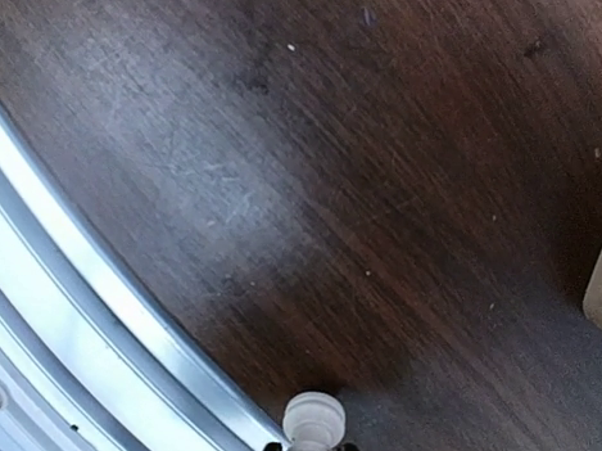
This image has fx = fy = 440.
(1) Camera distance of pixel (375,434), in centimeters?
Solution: Approximately 11.8 centimeters.
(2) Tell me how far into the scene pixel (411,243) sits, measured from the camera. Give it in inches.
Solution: The depth is 4.2 inches.
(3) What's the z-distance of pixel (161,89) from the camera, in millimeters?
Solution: It's roughly 101 millimeters from the lens.
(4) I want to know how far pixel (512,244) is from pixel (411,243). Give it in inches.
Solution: roughly 1.1 inches
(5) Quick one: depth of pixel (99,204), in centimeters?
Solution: The depth is 10.8 centimeters.
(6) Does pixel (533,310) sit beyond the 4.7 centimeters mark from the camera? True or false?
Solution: true
